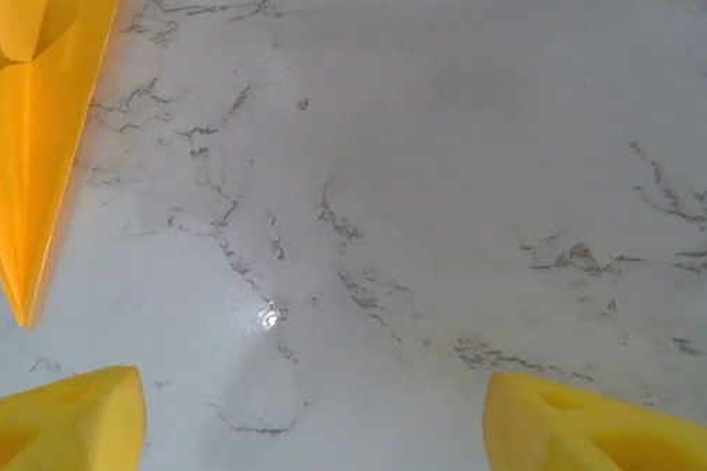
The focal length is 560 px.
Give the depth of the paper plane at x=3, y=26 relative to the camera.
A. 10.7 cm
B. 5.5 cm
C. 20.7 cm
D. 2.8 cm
C
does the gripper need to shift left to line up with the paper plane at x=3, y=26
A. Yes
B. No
A
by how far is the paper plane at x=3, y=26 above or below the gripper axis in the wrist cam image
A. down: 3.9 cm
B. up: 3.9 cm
B
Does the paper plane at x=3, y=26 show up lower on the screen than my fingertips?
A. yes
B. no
B
